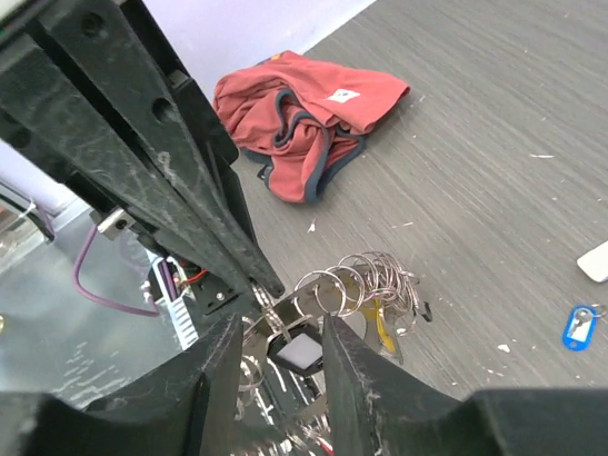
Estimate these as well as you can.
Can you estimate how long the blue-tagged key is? 4.9 centimetres.
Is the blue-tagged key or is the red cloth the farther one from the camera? The red cloth.
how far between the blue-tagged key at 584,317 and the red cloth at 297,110 43.2 centimetres.
